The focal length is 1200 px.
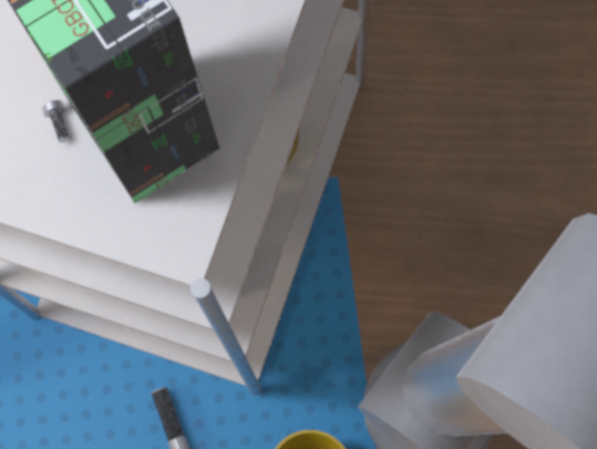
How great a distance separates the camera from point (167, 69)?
64.3 centimetres

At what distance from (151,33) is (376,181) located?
75.0cm

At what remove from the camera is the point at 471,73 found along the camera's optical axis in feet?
4.451

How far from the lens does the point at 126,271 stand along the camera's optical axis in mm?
953

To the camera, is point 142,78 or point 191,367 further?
point 191,367

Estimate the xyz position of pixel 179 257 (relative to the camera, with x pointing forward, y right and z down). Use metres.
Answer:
(0.781, -0.077, 0.022)

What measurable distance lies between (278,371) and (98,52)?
0.727m

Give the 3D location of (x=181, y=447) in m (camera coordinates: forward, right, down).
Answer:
(1.234, -0.121, 0.230)

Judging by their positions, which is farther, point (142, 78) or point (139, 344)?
point (139, 344)

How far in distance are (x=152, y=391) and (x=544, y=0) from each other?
624mm

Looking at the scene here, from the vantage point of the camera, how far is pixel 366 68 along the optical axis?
1.309 metres

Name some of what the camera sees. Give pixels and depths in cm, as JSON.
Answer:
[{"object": "box", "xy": [114, 53], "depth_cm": 59.4}, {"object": "bolt", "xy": [178, 446], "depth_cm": 123.4}]

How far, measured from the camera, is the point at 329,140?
1.331 meters

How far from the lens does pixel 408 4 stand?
138.1cm

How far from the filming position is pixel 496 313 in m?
1.285

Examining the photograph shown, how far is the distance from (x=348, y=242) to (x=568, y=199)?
24.4 cm

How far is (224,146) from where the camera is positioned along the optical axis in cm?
80.0
